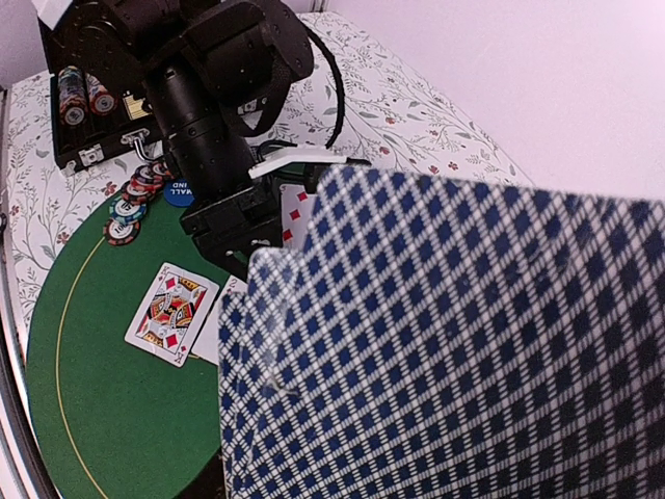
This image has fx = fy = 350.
**Question:** When you look at this photo, can you tell me which of the two, the spot at (x=65, y=32) or the spot at (x=379, y=127), is positioned farther away from the camera that took it?
1. the spot at (x=65, y=32) 2. the spot at (x=379, y=127)
**Answer:** 2

**Question:** what is distance of the spot at (x=187, y=133) to the camera
1. 224 mm 2. 390 mm
**Answer:** 1

**Question:** I'm trying to figure out if the spot at (x=230, y=33) or the spot at (x=137, y=342) is closer to the camera. Which?
1. the spot at (x=137, y=342) 2. the spot at (x=230, y=33)
**Answer:** 2

**Question:** From where this photo was taken, how far away is the spot at (x=309, y=70)?
1. 108 mm 2. 55 mm 3. 416 mm 4. 212 mm
**Answer:** 4

**Question:** what is distance of the spot at (x=313, y=432) to the camera
1. 26 mm 2. 113 mm 3. 54 mm
**Answer:** 3

**Question:** Estimate how far the spot at (x=309, y=70) lies from the spot at (x=137, y=342) in the physical scene.
1. 256 mm 2. 126 mm
**Answer:** 1

